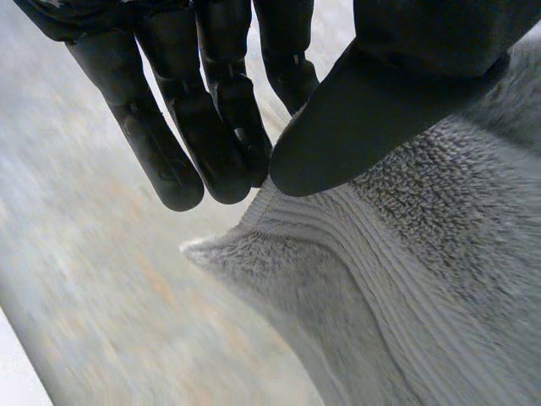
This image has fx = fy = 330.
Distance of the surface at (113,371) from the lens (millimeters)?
approx. 514 millimeters
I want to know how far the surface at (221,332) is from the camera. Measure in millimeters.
approx. 522 millimeters
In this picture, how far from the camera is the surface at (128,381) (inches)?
approx. 20.0 inches
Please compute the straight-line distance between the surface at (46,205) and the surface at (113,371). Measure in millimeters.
approx. 324 millimeters
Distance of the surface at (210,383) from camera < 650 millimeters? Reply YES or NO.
YES
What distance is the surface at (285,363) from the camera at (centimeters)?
approx. 50.3 centimeters
